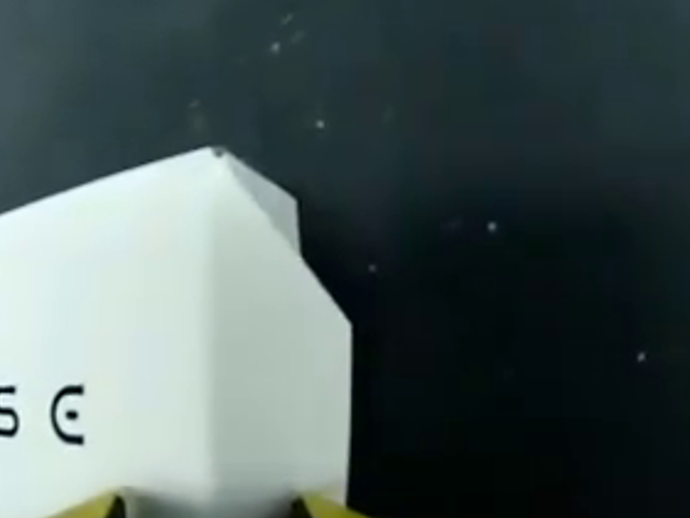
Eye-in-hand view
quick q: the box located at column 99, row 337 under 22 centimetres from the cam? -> Yes.
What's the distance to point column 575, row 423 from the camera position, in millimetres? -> Approximately 118 millimetres.
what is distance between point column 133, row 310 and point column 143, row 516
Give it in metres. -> Approximately 0.05 metres.
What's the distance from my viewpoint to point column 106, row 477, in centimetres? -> Approximately 10 centimetres.
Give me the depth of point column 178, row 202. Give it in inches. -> Approximately 4 inches.
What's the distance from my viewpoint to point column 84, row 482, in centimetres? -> Approximately 10 centimetres.
